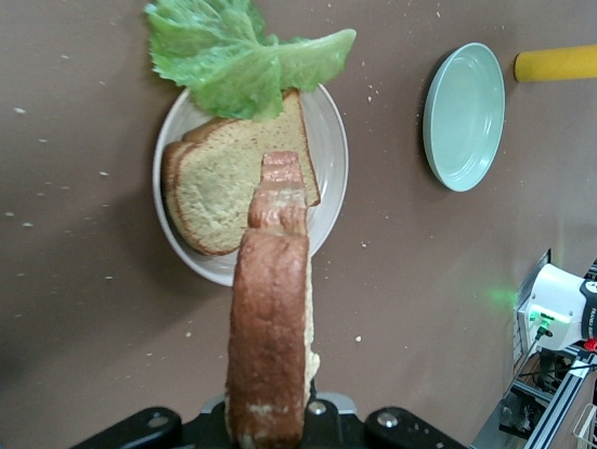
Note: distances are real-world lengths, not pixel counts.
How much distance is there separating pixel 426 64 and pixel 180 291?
402 mm

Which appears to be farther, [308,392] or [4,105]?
[4,105]

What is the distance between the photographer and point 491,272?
783mm

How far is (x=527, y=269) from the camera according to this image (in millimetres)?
910

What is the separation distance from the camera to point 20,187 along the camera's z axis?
27.1 cm

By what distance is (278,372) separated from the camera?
0.093 m

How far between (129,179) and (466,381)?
2.451 ft

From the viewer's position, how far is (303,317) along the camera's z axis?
95 millimetres

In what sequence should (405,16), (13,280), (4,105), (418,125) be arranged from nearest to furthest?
(4,105) → (13,280) → (405,16) → (418,125)

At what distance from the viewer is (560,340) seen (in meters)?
0.905

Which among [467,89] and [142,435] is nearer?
[142,435]

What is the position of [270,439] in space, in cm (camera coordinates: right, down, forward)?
(-0.6, 4.9, 9.5)

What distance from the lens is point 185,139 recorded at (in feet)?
1.064

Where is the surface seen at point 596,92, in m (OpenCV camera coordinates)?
(0.737, -0.325, 1.000)

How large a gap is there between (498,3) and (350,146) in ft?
1.227

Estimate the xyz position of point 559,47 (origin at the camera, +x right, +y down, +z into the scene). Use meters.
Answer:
(0.510, -0.346, 0.791)

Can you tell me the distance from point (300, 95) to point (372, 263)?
0.239 meters

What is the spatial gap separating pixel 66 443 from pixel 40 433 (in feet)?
0.074

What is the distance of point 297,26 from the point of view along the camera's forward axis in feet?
1.260

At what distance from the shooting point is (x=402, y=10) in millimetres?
472

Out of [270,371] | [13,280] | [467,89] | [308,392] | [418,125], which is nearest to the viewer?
[270,371]

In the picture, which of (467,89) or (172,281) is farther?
(467,89)

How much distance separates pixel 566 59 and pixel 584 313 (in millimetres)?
533
